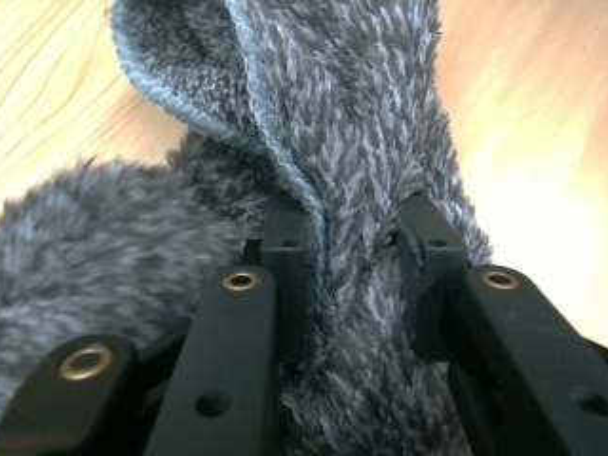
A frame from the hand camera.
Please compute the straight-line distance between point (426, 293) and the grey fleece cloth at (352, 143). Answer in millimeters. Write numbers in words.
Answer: thirty-four millimetres
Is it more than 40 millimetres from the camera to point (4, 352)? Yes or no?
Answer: yes
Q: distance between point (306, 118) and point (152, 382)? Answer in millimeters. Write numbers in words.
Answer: fifty-seven millimetres
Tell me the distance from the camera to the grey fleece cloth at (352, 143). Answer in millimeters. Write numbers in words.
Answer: eighty-seven millimetres
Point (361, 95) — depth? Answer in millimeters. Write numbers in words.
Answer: eighty-nine millimetres
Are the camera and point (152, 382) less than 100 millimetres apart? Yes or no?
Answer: yes
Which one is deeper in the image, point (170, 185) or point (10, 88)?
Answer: point (10, 88)
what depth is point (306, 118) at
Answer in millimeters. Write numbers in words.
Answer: eighty-six millimetres
